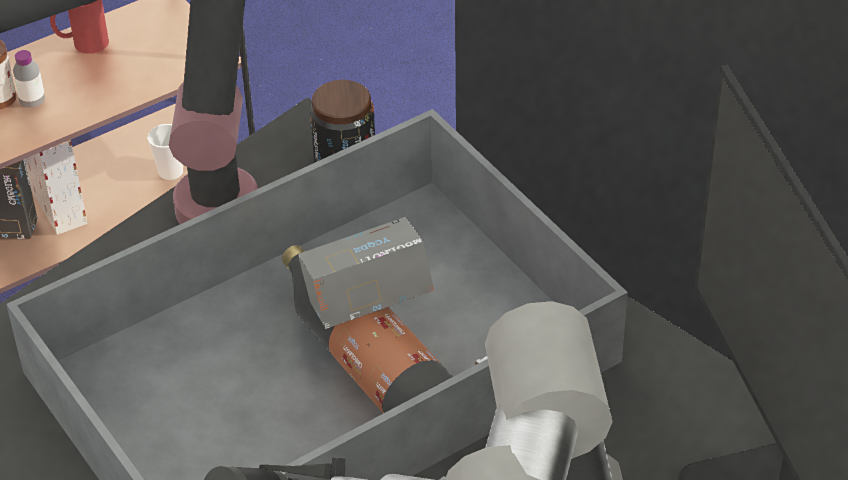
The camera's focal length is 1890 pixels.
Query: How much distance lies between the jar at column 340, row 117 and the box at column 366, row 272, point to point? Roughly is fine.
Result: about 1 ft
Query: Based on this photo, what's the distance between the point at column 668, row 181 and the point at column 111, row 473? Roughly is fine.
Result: about 3 ft
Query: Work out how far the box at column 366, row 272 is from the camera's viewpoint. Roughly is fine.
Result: about 7 ft
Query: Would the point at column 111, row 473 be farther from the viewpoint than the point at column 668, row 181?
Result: no
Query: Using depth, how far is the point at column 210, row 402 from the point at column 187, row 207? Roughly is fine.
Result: about 1 ft
